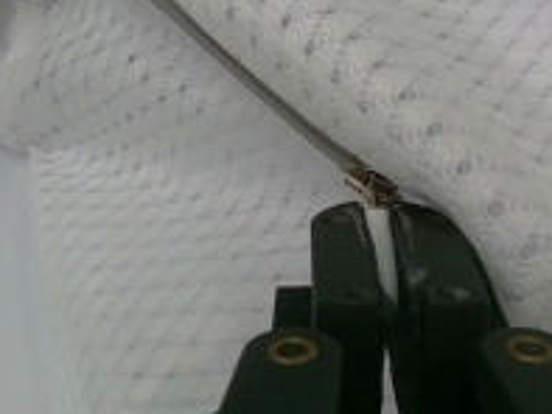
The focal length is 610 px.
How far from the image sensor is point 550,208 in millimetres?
92

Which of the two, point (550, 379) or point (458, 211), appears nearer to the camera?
point (550, 379)

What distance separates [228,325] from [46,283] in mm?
63

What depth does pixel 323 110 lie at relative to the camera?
96 mm

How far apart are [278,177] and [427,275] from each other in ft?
0.193

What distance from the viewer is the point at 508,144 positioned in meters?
0.097

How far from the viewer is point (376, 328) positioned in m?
0.073

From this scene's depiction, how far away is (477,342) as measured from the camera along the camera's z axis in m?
0.071

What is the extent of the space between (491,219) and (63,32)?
121 mm

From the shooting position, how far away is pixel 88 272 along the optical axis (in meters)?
0.156

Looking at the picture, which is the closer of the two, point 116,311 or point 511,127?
point 511,127

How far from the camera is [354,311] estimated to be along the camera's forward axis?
7.2 centimetres

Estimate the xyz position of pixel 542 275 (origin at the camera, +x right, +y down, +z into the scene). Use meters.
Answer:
(0.040, 0.010, 0.088)

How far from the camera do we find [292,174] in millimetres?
128

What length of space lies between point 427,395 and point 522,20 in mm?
94

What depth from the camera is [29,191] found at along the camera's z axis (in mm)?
178

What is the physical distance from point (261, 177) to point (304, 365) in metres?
0.073

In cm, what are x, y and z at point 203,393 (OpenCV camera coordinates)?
(-1.3, 3.5, 11.5)

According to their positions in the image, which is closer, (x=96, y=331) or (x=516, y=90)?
(x=516, y=90)

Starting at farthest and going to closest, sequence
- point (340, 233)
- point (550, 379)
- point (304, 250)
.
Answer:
point (304, 250) > point (340, 233) > point (550, 379)

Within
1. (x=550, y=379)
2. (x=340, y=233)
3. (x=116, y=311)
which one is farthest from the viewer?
(x=116, y=311)

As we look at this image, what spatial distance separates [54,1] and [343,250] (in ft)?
0.376

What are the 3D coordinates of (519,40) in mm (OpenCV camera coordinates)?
(53, -36, 129)
